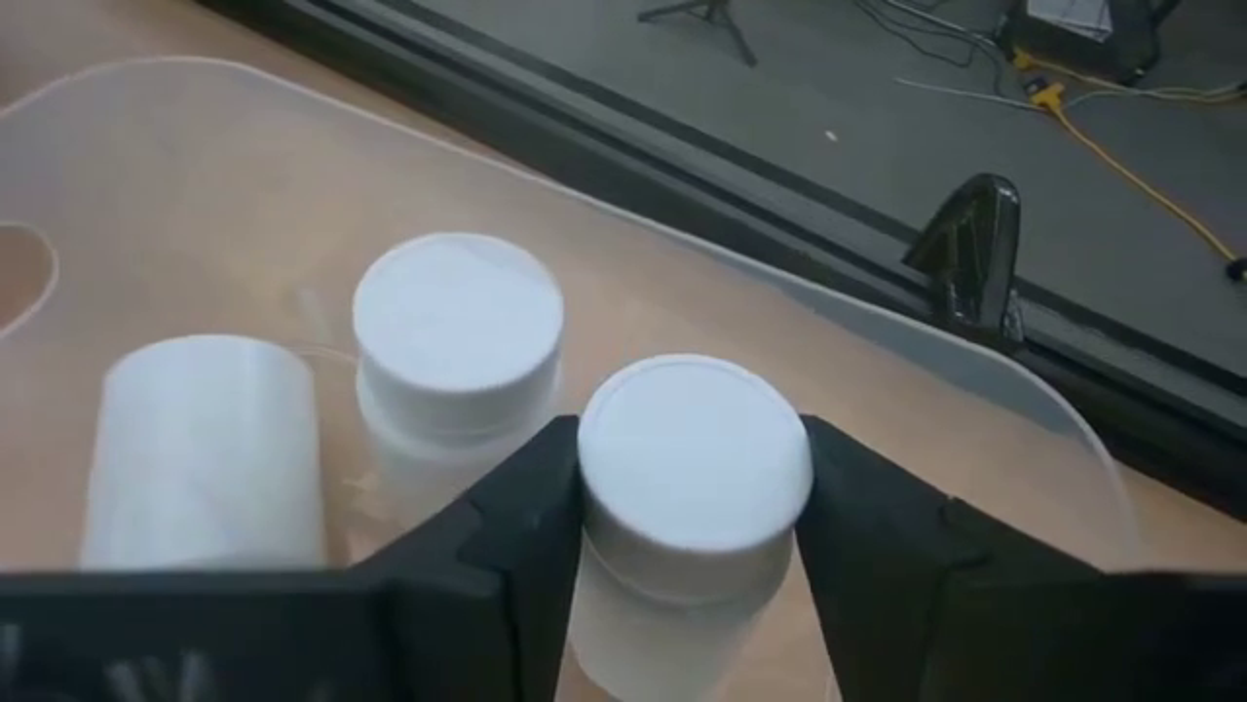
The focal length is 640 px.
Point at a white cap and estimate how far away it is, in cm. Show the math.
Location: (694, 447)
Endpoints: (685, 356), (708, 600)
Apparent span = sqrt((708 - 685)^2 + (600 - 356)^2) = 245 px
Actual span: about 3.9 cm
Depth = focal length * actual span / apparent span = 640 * 3.9 / 245 = 10.2 cm
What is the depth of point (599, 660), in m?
0.13
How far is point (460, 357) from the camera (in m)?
0.11
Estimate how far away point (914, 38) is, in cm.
228.8
